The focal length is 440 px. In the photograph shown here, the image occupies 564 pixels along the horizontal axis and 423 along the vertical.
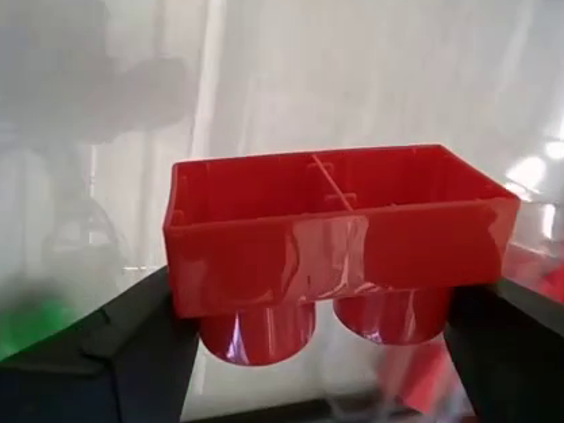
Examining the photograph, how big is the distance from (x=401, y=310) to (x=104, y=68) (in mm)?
157

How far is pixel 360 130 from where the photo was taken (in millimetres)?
243

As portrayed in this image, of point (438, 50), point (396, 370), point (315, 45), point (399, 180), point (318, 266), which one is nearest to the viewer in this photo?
point (318, 266)

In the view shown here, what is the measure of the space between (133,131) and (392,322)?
0.150 meters

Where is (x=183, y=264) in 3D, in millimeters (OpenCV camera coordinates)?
(-17, 9, 74)

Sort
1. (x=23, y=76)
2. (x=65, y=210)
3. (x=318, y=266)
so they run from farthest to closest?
(x=65, y=210) → (x=23, y=76) → (x=318, y=266)

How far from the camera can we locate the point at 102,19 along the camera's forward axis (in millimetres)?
173

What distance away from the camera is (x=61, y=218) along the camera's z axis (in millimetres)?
193

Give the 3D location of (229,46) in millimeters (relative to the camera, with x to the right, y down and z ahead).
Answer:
(-24, -75, 198)

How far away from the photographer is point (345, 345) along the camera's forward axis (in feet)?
0.974

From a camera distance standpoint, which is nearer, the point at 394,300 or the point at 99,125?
the point at 394,300

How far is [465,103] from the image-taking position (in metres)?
0.268

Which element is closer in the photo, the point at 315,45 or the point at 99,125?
the point at 99,125

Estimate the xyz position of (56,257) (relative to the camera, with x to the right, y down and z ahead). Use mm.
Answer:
(-103, 21, 198)

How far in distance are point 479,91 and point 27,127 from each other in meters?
0.248

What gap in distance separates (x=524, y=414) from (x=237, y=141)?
169 mm

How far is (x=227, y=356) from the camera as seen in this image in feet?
0.277

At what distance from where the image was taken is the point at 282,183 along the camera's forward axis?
107 millimetres

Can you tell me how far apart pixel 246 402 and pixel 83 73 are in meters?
0.212

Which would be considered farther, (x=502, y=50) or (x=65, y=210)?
(x=502, y=50)

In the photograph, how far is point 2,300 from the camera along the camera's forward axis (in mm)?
194

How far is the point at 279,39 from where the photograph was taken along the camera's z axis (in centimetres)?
20.6

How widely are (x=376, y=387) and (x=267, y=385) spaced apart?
3.67 inches
